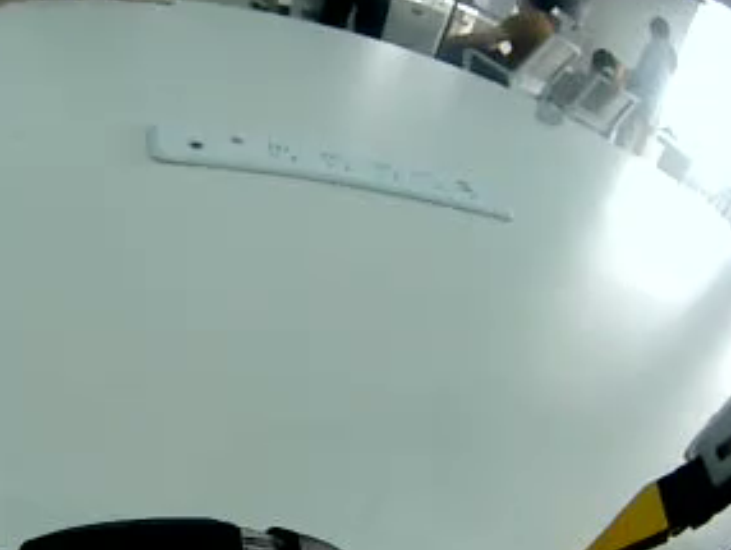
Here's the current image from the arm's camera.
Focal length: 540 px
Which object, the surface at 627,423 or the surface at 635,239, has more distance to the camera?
The surface at 635,239.
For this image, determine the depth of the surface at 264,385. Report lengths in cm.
Approximately 20.8 cm.
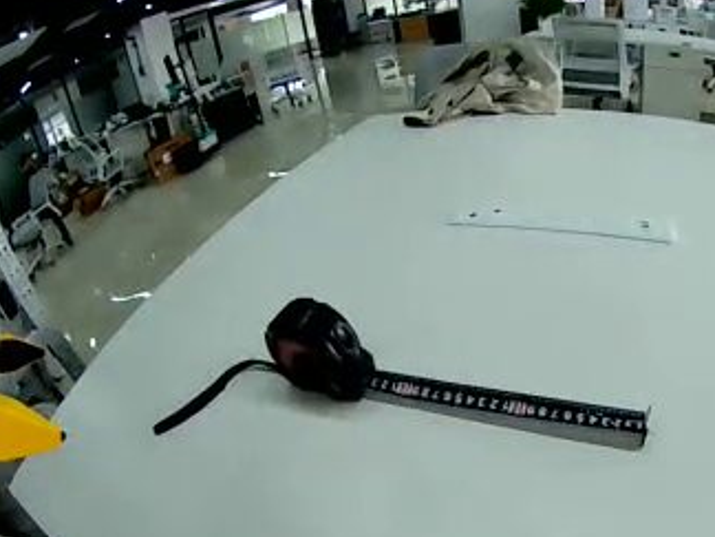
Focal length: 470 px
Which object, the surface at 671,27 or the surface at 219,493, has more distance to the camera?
The surface at 671,27.
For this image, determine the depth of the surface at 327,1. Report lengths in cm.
Approximately 599.8 cm.
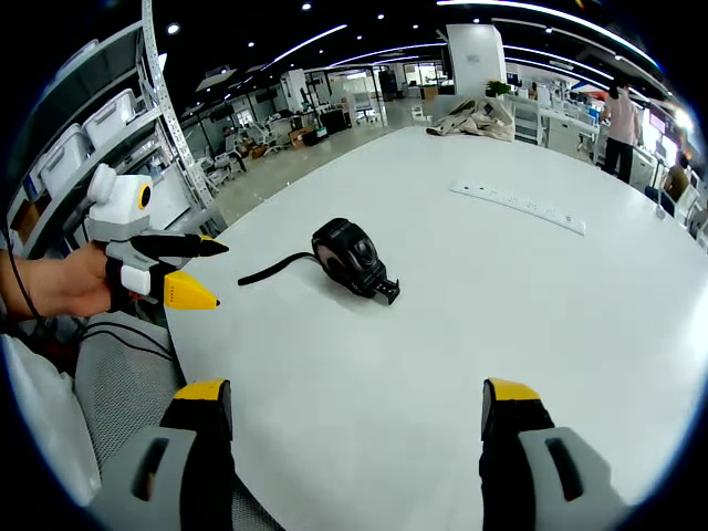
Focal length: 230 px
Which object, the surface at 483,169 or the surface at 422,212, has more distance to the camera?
The surface at 483,169.
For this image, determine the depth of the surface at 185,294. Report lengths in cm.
Approximately 15.1 cm.
